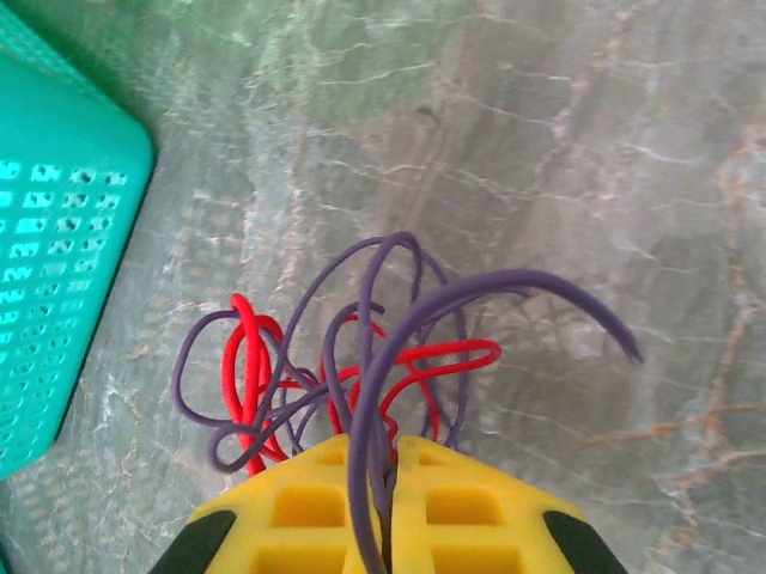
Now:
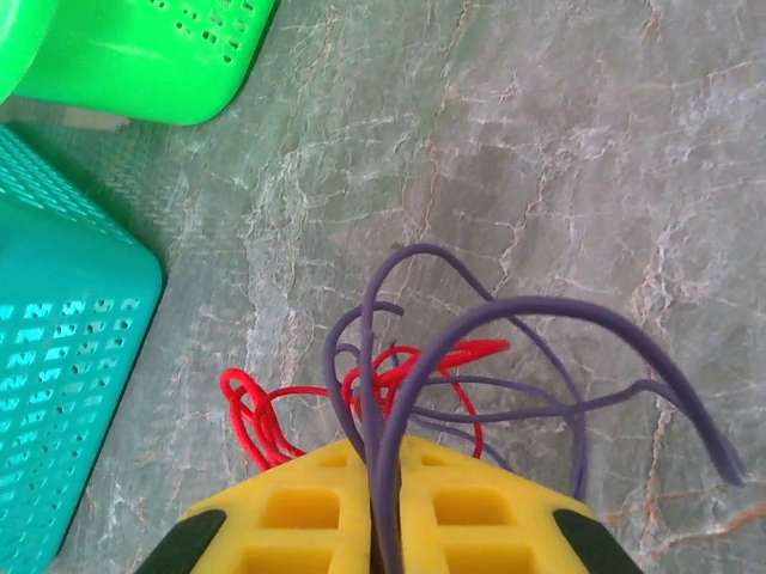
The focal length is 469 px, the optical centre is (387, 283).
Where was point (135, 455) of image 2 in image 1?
[127, 346]
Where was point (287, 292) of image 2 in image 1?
[292, 168]
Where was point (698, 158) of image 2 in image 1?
out of view
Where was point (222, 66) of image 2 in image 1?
out of view
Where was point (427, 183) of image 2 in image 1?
[467, 30]
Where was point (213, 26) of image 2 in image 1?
out of view
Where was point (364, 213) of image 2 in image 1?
[386, 70]
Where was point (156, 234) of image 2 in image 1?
[145, 106]
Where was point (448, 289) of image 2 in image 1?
[483, 162]
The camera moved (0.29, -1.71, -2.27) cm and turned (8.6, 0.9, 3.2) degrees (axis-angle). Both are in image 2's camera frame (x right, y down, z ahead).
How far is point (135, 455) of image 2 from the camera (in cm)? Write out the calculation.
In image 1: (127, 346)
Lens distortion: small
Corrected for the turn = (127, 346) rotated by (-8.6, -0.9, -3.2) degrees = (114, 436)
Disparity in x = 114 - 135 = -21 px
Pixels from centre = 114 - 387 = -273 px
Depth = (focal length · move right - pixels from centre · move ahead) / disparity = (469 · 0.29 - (-273) · (-2.27)) / (-21) = (136.01 - 619.71) / (-21) = -483.7 / (-21) = 23.0 cm
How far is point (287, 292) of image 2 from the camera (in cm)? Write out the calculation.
In image 1: (292, 168)
Lens distortion: small
Corrected for the turn = (292, 168) rotated by (-8.6, -0.9, -3.2) degrees = (282, 246)
Disparity in y = 246 - 292 = -46 px
Pixels from centre = 246 - 283 = -37 px
Depth = (focal length · move down - pixels from centre · move ahead) / disparity = (469 · (-1.71) - (-37) · (-2.27)) / (-46) = (-801.99 - 83.99) / (-46) = -885.98 / (-46) = 19.3 cm
